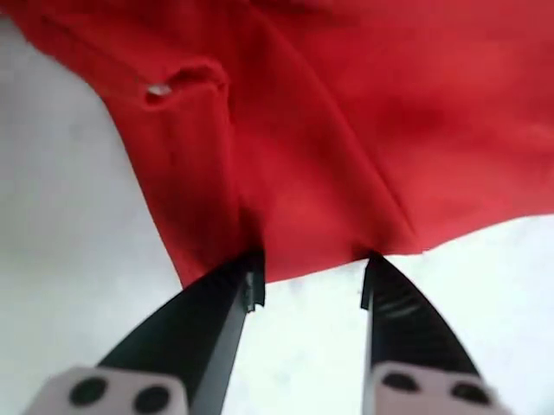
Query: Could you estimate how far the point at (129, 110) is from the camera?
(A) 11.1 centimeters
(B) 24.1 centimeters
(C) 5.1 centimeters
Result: A
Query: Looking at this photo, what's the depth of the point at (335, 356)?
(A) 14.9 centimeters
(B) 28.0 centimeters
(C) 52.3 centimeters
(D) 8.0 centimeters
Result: A
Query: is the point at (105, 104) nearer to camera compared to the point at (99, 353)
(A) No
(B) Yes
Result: B
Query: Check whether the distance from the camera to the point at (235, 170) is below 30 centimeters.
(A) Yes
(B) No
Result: A
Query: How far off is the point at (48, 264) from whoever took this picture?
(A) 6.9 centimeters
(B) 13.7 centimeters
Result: B
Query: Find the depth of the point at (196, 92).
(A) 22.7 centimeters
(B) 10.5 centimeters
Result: B
